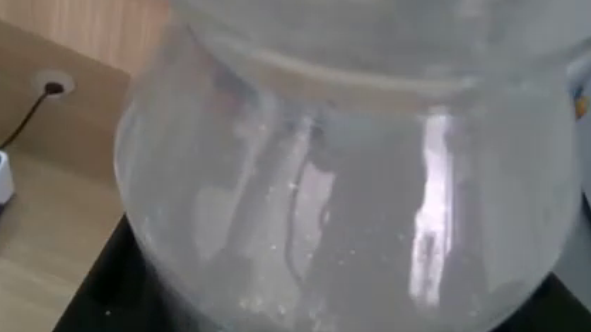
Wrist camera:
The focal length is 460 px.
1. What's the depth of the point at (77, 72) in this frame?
That's 63.9 cm.
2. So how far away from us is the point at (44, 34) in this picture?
Looks like 62.6 cm.
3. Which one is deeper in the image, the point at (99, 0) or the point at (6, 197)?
The point at (99, 0) sits farther back.
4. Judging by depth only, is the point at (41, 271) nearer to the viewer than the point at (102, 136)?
Yes
